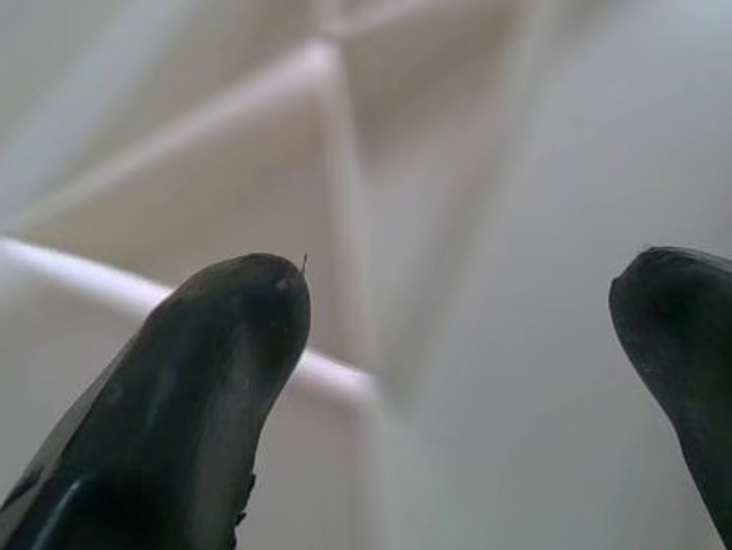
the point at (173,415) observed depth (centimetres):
6.3
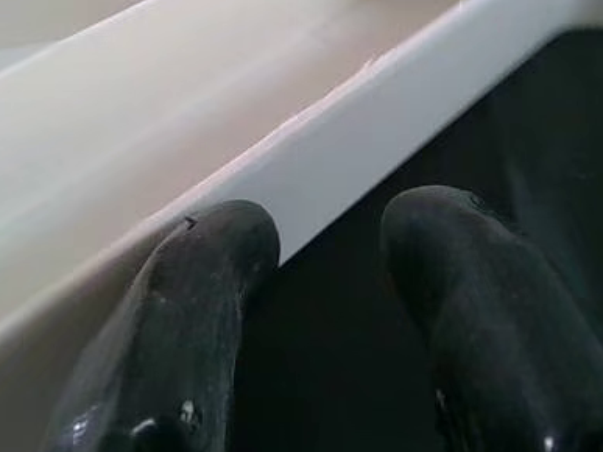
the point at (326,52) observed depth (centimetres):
18.4
